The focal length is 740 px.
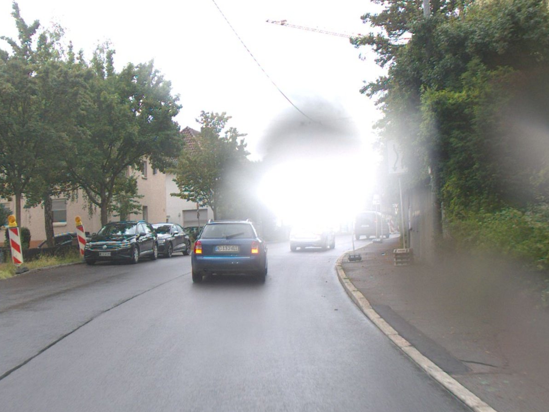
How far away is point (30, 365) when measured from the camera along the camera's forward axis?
7.32 metres

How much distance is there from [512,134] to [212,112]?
34.7m

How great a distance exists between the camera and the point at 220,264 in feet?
53.3

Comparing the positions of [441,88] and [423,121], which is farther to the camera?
[441,88]

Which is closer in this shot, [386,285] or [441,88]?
[386,285]

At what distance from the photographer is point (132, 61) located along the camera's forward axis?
32.1m

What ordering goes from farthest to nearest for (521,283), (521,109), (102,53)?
(102,53)
(521,109)
(521,283)

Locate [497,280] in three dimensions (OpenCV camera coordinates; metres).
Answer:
(3.58, 1.14, 12.11)

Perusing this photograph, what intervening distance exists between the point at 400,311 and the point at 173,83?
75.4ft

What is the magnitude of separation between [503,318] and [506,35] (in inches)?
274

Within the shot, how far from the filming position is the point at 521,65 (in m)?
14.2

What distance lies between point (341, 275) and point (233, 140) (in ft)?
103

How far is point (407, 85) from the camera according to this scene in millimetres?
18248

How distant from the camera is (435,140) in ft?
51.3

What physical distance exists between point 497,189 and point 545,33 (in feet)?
10.8

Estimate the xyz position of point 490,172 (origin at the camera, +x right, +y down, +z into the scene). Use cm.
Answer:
(406, -60, 1425)

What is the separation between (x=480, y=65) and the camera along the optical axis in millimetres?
14825

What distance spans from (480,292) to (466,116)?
399cm

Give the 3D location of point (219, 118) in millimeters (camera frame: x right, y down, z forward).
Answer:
(-3641, -5458, 48248)

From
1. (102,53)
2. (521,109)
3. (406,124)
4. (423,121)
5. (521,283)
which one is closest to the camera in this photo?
(521,283)

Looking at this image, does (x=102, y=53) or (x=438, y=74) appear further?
(x=102, y=53)

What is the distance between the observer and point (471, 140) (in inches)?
562

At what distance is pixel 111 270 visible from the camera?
21602mm
